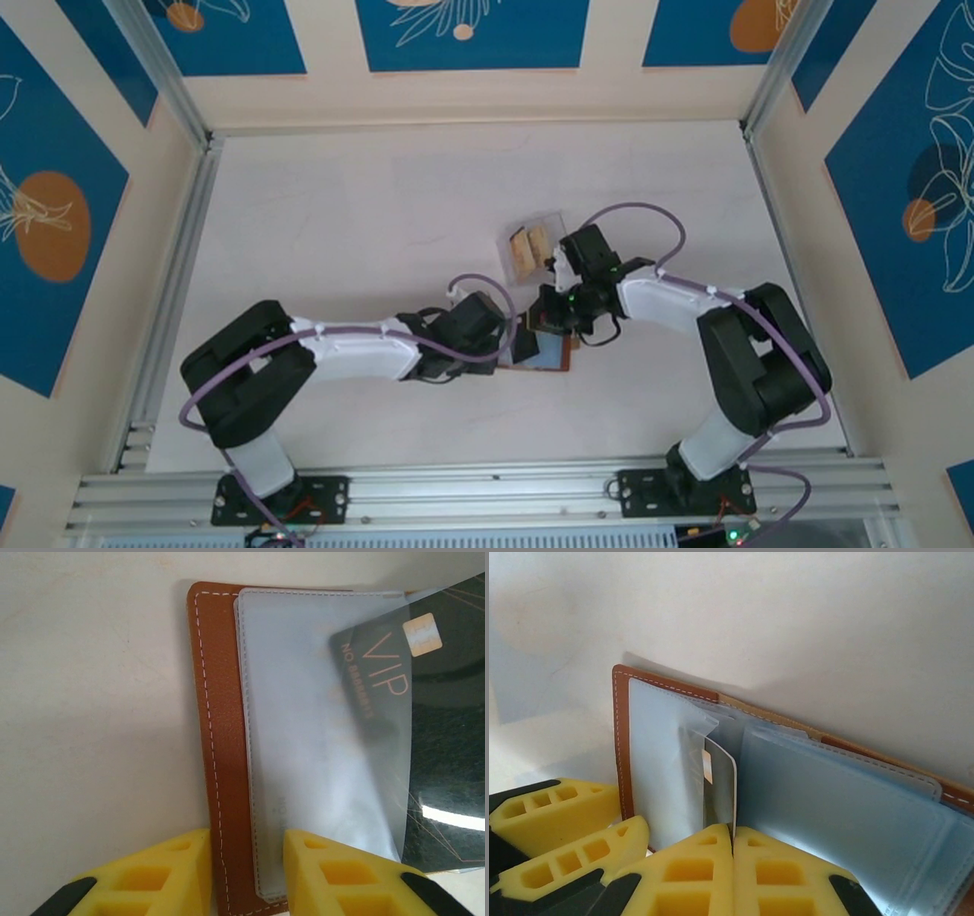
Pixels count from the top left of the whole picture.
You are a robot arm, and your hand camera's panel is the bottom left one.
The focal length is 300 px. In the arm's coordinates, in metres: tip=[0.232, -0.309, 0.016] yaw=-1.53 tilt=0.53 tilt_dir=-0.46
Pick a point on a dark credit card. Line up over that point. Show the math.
Dark credit card: pixel (444, 750)
Where the gripper would land: (247, 844)
Error right in the image ≈ 0.064 m
Error up in the image ≈ 0.028 m
Image right, in the arm's axes = (cos(yaw), sin(yaw)) = (cos(-1.53), sin(-1.53)) = (0.041, -0.999)
Image up, in the arm's axes = (-sin(yaw), cos(yaw)) = (0.999, 0.041)
Move = error right × image right + error up × image up = 0.064 × (0.041, -0.999) + 0.028 × (0.999, 0.041) = (0.031, -0.063) m
Goal = tip + move = (0.232, -0.309) + (0.031, -0.063) = (0.263, -0.372) m
Length of the move = √(0.031² + (-0.063)²) = 0.070 m
Lined up to begin with (within 0.02 m)? 0.070 ≥ 0.02, so no
